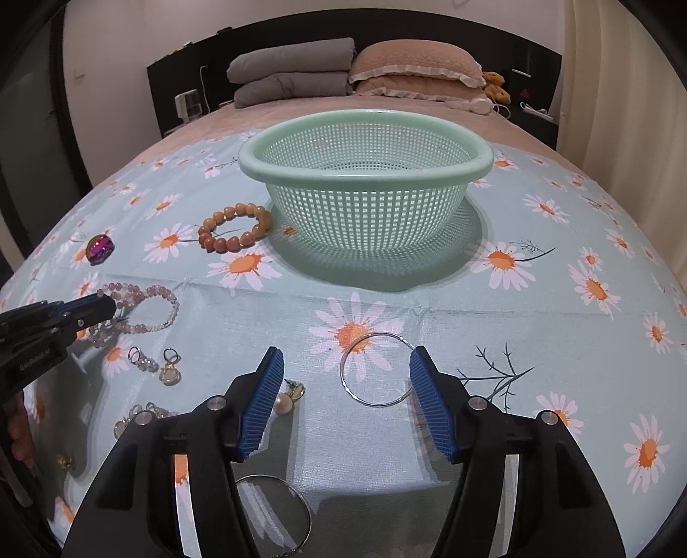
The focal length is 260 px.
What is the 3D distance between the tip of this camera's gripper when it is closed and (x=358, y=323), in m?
0.032

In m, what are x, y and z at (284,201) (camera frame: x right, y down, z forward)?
(-0.038, -0.055, 0.164)

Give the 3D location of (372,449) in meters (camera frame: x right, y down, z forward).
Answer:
(0.014, 0.077, 0.107)

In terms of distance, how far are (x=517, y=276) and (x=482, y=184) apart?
0.166 meters

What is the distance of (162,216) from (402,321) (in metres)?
0.294

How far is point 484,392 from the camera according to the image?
12.1 cm

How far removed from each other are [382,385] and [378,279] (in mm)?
74

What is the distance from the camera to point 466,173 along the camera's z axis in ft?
0.423

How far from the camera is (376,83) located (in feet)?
3.266

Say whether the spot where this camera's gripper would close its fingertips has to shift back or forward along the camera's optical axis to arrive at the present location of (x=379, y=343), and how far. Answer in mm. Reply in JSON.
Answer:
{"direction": "forward", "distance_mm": 19}

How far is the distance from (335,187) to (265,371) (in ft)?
0.300

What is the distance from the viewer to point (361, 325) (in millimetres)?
156

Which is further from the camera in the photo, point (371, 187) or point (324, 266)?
point (324, 266)

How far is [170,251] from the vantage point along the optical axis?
0.692ft

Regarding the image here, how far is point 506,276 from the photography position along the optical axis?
172 millimetres

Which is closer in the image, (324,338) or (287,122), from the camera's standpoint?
(324,338)

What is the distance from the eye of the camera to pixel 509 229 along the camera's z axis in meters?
0.212

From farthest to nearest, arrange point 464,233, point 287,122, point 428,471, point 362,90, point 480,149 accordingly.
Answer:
point 362,90
point 287,122
point 464,233
point 480,149
point 428,471

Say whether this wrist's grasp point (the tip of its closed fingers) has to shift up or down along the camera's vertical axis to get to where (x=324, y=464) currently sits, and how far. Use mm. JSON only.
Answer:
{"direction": "down", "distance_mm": 46}

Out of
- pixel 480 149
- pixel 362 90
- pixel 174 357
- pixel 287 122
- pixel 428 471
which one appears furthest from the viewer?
pixel 362 90

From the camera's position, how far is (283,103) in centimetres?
92.3

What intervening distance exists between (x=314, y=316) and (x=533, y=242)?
20.6 centimetres

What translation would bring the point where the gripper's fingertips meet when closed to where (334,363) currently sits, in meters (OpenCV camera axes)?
(-0.005, 0.006, 0.011)

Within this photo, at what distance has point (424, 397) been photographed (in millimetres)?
93

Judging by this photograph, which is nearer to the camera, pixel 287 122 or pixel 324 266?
pixel 324 266

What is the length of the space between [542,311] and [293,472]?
0.186 meters

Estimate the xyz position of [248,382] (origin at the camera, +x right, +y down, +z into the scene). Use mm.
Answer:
(-33, 34, 85)
